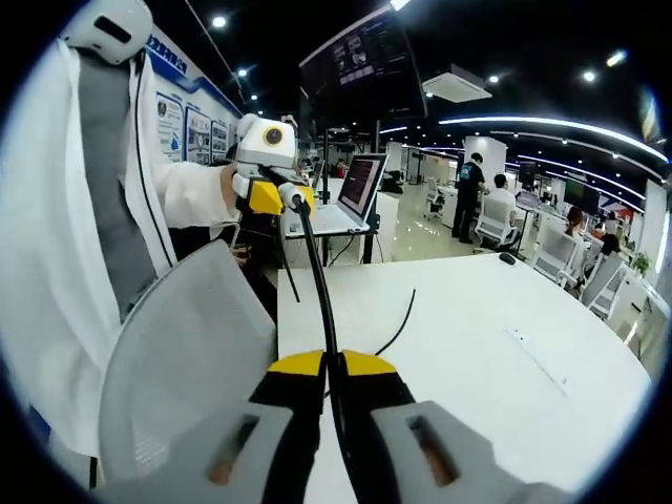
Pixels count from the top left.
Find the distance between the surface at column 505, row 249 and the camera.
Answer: 2.63 m
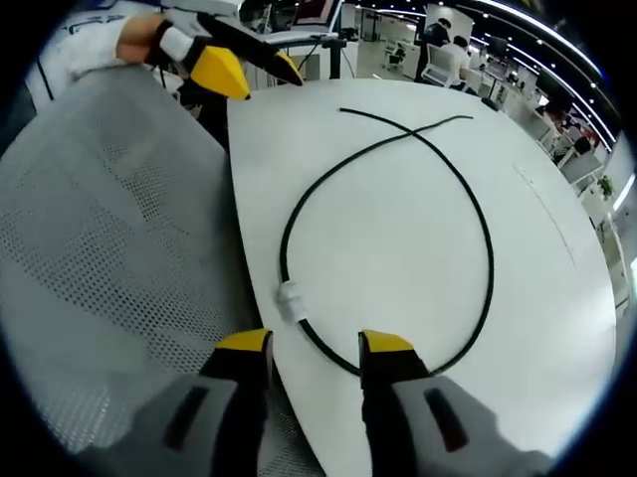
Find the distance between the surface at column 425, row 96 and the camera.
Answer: 0.44 m
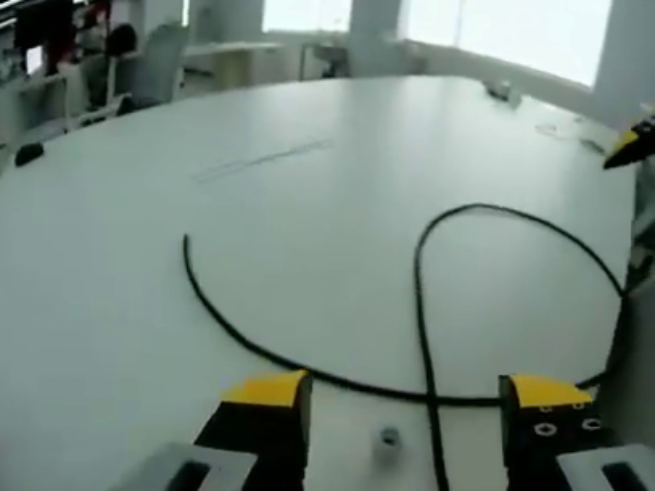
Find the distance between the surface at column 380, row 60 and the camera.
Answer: 1.50 m
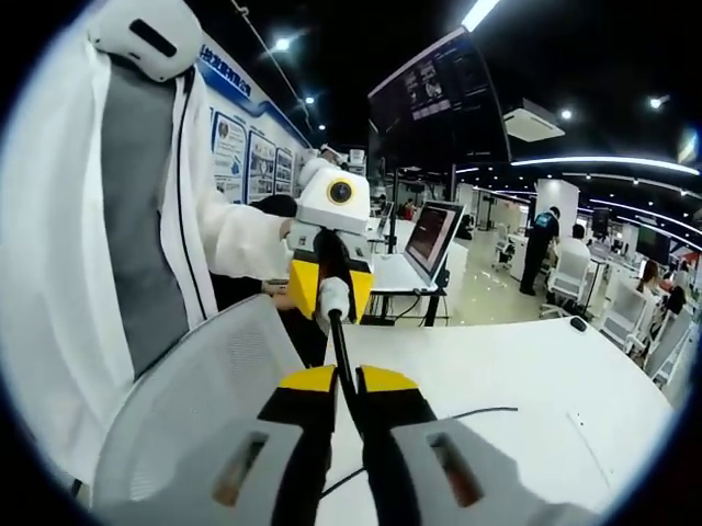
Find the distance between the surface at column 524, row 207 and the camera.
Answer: 4.31 m
